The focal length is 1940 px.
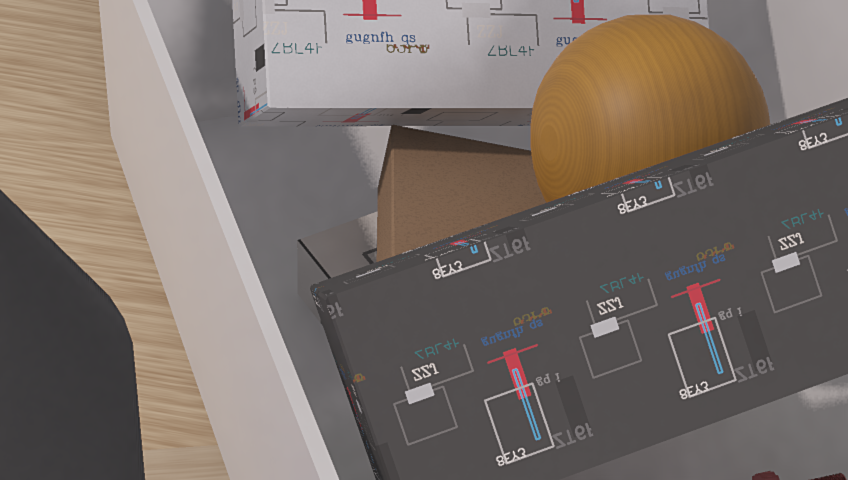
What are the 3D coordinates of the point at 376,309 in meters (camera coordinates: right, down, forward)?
(-0.013, 0.019, 0.526)

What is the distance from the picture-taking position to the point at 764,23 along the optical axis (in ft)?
2.568

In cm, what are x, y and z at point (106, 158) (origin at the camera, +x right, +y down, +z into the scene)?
(-13.1, -3.4, 80.1)

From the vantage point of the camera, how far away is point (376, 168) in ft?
2.613

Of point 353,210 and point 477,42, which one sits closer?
point 477,42

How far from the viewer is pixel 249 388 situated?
0.596 m

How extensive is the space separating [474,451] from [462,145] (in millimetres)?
215

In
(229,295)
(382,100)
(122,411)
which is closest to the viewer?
(122,411)

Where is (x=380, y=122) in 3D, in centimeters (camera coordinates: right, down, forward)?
(-1.6, -4.4, 72.2)

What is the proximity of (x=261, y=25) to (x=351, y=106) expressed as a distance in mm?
42

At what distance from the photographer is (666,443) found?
0.688 m

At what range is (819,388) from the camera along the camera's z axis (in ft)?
2.333

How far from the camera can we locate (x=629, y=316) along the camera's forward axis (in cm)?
53.5

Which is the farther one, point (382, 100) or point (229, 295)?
point (382, 100)

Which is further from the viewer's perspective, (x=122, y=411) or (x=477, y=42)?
(x=477, y=42)

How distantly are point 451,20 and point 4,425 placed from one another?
14.82 inches

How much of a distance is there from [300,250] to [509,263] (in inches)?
7.94

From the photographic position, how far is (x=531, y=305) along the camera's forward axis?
0.531 meters

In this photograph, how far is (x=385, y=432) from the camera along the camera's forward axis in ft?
1.730

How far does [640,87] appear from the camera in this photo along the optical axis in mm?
614

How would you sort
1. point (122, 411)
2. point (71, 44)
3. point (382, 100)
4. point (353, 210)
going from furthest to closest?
point (71, 44) → point (353, 210) → point (382, 100) → point (122, 411)

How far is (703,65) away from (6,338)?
322 millimetres

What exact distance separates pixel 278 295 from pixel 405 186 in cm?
8.7
